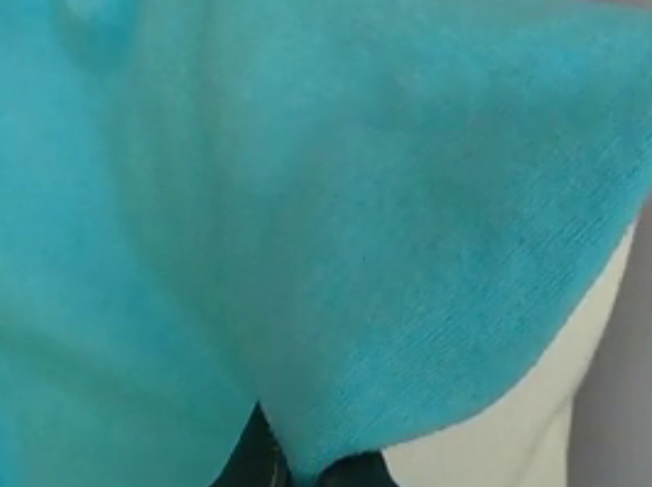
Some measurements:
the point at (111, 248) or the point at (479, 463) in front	The point at (111, 248)
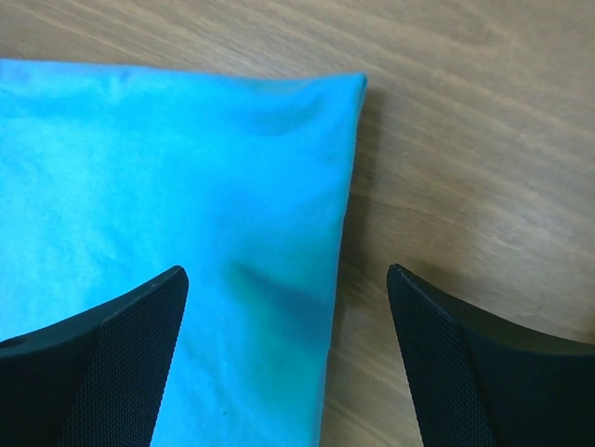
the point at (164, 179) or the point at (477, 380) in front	The point at (477, 380)
